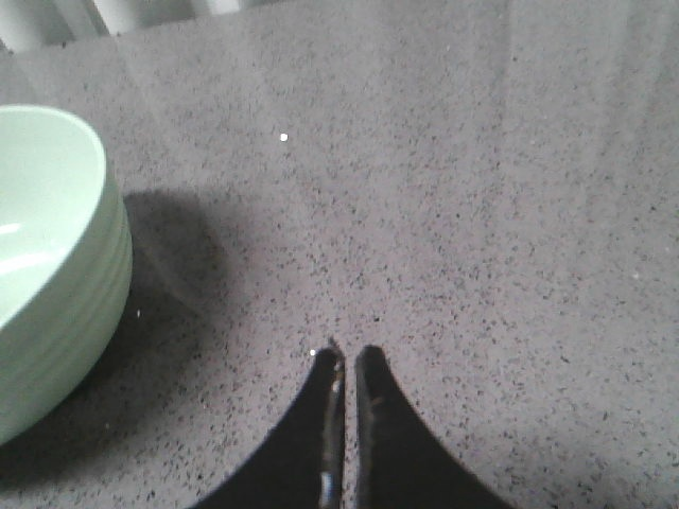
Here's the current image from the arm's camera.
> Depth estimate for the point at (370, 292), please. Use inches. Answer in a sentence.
The point at (370, 292) lies at roughly 11.0 inches from the camera.
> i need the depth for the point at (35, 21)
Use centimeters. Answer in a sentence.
From the lens, the point at (35, 21) is about 58.5 centimeters away.
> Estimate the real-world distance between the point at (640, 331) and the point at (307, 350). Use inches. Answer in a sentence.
The direct distance between the point at (640, 331) and the point at (307, 350) works out to 6.1 inches.
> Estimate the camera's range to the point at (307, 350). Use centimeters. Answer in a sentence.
Seen from the camera, the point at (307, 350) lies at a depth of 26.0 centimeters.
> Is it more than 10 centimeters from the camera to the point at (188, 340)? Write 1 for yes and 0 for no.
1
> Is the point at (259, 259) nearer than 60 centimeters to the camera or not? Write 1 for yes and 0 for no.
1
